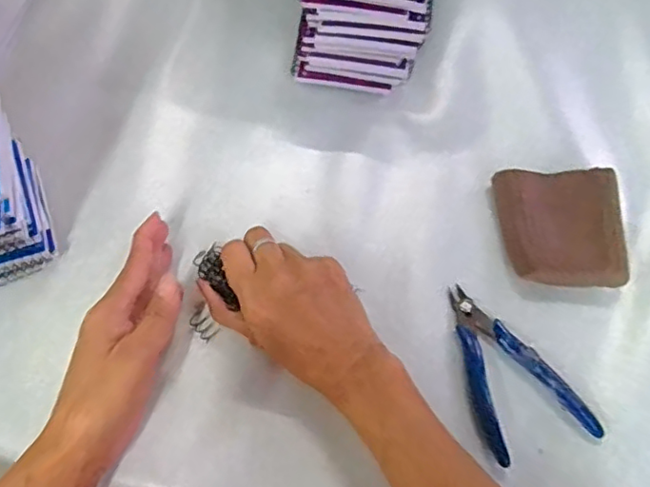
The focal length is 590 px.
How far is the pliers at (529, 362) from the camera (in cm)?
39.2
